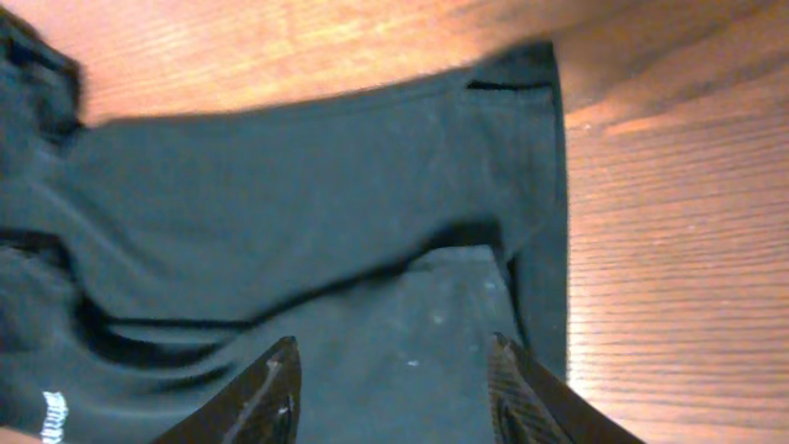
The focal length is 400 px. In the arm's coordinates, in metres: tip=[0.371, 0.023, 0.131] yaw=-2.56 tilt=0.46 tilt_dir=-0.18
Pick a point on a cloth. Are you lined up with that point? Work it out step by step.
Cloth: at (308, 211)
Spot straight below the gripper: (475, 255)
Gap right in the image ≈ -0.107 m
Gap up in the image ≈ 0.020 m
Image right, in the arm's axes = (cos(yaw), sin(yaw)) = (cos(-2.56), sin(-2.56)) = (-0.836, -0.549)
Image up, in the arm's axes = (-sin(yaw), cos(yaw)) = (0.549, -0.836)
Move = gap right × image right + gap up × image up = -0.107 × (-0.836, -0.549) + 0.020 × (0.549, -0.836) = (0.100, 0.042) m
Target = tip + move = (0.371, 0.023) + (0.100, 0.042) = (0.471, 0.065) m
Length of the move = √(0.100² + 0.042²) = 0.108 m
Lined up (within 0.02 m)? 0.108 ≥ 0.02, so no
